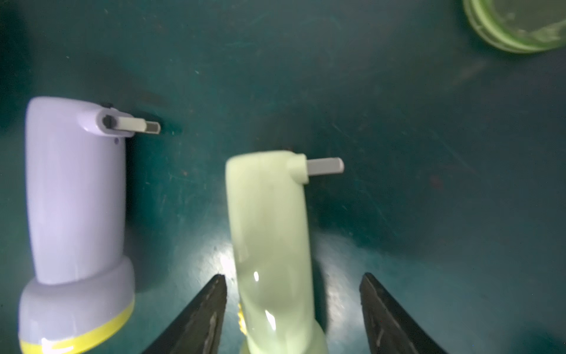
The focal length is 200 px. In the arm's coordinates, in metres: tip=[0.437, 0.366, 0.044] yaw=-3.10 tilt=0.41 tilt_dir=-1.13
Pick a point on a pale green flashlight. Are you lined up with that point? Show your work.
Pale green flashlight: at (269, 245)
Where the gripper would land: (288, 287)
Offset right in the image: about -0.006 m
Offset up in the image: about 0.025 m
Image right, in the arm's axes = (cos(yaw), sin(yaw)) = (cos(-3.10), sin(-3.10)) = (-0.999, -0.042)
Image up, in the arm's axes = (-sin(yaw), cos(yaw)) = (0.042, -0.999)
Move = offset right * image right + offset up * image up = -0.006 * (-0.999, -0.042) + 0.025 * (0.042, -0.999) = (0.007, -0.025) m
Target = tip + move = (0.437, 0.366) + (0.007, -0.025) = (0.444, 0.341) m
Distance to move = sqrt(0.007^2 + (-0.025)^2) = 0.026 m
Lined up (within 0.02 m)? 0.026 >= 0.02, so no
